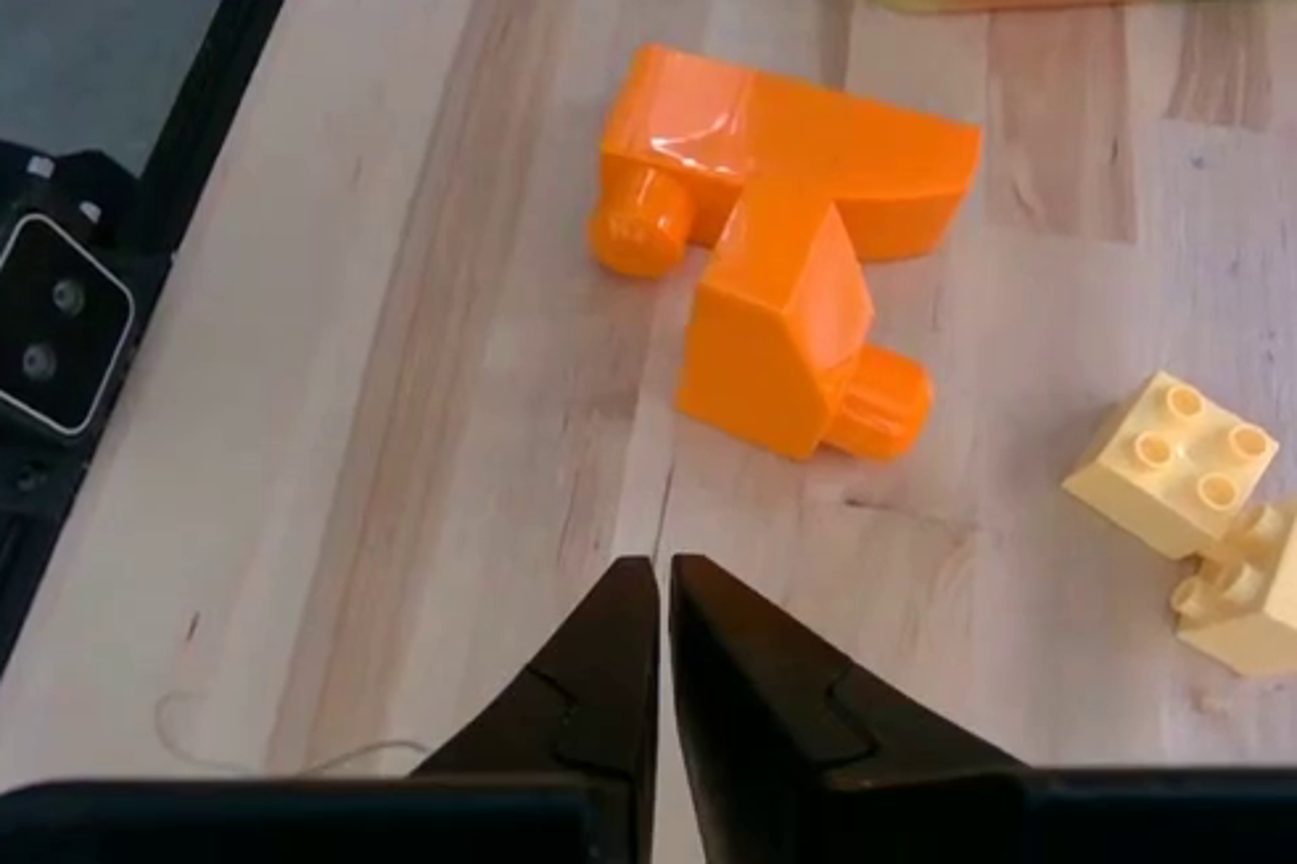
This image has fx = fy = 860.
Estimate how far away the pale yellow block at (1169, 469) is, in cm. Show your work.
Real size ≈ 3.6 cm
Endpoints: (1128, 531), (1213, 404)
Apparent size = sqrt((1213 - 1128)^2 + (531 - 404)^2) = 153 px
Distance from the camera = focal length * real size / apparent size = 860 * 3.6 / 153 = 20.2 cm
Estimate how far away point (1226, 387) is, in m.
0.228
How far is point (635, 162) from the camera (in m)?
0.221
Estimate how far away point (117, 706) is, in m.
0.204
